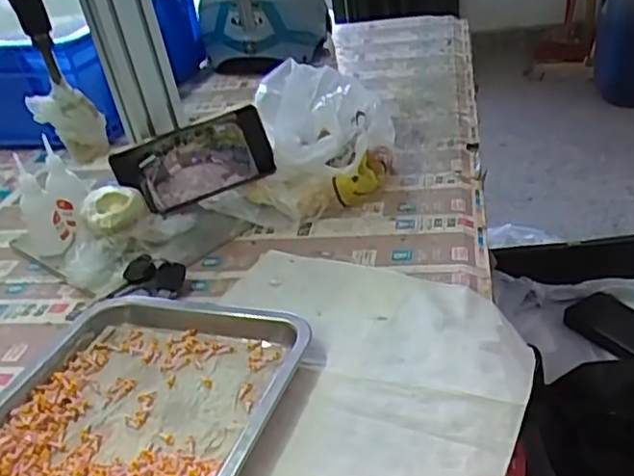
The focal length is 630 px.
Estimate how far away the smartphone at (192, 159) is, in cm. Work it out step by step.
Opposite edges: (119, 184), (265, 129)
True size parallel to the image plane: about 17.1 cm
Size in the image = sqrt((265 - 119)^2 + (184 - 129)^2) = 156 px
Depth = focal length * true size / size in the image = 630 * 17.1 / 156 = 69.1 cm
